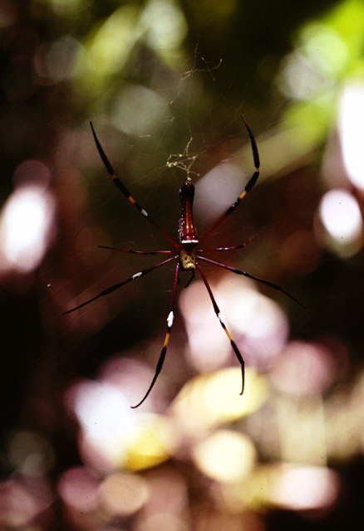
What would you say the width of the nephila pilipes spider at x=184, y=253 is?
1. 1.8 inches
2. 3.9 inches
2
What is the maximum extent of the nephila pilipes spider at x=184, y=253?
1. 8.6 inches
2. 5.7 inches
2
Could you estimate how far the nephila pilipes spider at x=184, y=253 is from the camera?
1. 2.8 inches
2. 10.9 inches
3. 1.4 inches
4. 5.5 inches
2
